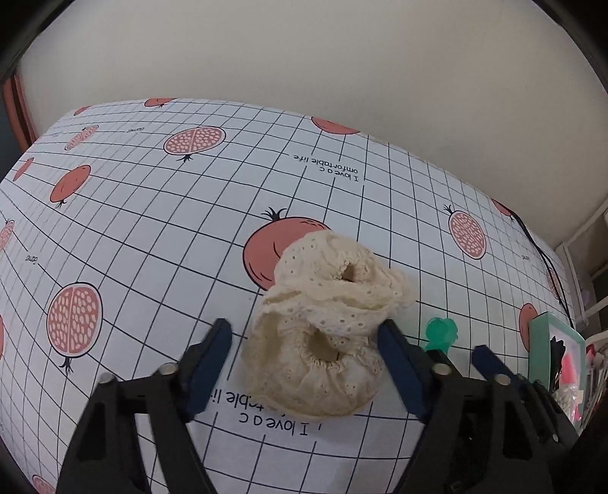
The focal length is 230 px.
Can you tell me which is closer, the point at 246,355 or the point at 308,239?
the point at 246,355

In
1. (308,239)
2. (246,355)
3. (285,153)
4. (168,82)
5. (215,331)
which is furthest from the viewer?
(168,82)

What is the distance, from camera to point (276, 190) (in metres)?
0.189

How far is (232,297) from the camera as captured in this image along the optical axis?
13.9 cm

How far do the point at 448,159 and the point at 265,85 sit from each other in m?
0.335

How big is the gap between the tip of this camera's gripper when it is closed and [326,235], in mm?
52

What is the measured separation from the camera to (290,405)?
0.099 m

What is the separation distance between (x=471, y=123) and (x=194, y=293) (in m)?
0.432

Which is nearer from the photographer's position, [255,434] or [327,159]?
[255,434]

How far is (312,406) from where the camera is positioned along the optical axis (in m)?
0.097

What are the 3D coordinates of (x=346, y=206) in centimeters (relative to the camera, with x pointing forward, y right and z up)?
(19.2, 3.7, 4.6)

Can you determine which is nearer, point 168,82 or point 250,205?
point 250,205

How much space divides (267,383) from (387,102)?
383 mm

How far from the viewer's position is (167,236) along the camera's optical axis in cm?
15.1

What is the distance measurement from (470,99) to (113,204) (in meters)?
0.474

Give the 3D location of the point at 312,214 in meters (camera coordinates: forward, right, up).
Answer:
(0.182, 0.007, 0.036)

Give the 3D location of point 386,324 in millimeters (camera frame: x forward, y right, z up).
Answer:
(101, 39, -30)

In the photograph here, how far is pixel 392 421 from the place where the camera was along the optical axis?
0.114m

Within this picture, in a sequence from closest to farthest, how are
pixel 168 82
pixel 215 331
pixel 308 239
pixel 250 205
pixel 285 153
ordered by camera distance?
1. pixel 215 331
2. pixel 308 239
3. pixel 250 205
4. pixel 285 153
5. pixel 168 82

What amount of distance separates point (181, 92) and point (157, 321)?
44.5 centimetres

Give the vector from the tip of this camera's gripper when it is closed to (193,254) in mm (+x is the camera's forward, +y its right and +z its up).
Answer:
(18, -75, 39)

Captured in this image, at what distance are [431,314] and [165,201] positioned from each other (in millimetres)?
231

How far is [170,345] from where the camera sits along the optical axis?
4.60 inches

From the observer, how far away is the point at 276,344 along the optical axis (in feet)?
0.367

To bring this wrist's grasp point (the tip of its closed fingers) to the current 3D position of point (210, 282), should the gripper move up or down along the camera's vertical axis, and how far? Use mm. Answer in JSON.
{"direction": "up", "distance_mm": 21}

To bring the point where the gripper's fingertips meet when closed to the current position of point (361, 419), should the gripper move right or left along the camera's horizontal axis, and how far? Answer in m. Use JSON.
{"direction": "right", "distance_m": 0.035}

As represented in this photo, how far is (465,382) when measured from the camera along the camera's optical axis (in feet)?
0.200
